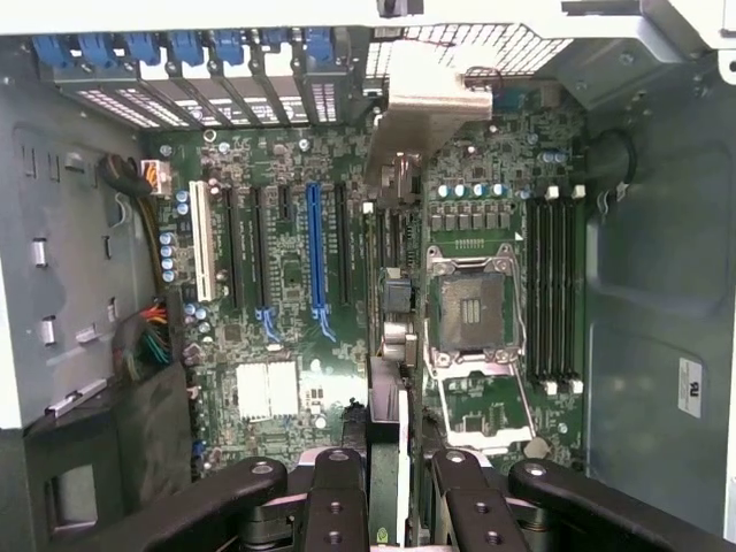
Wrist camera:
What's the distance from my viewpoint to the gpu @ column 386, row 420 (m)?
Estimated at 0.128 metres.

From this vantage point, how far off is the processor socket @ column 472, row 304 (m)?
I'd estimate 0.348 metres.

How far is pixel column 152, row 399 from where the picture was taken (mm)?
Looks like 270 millimetres.

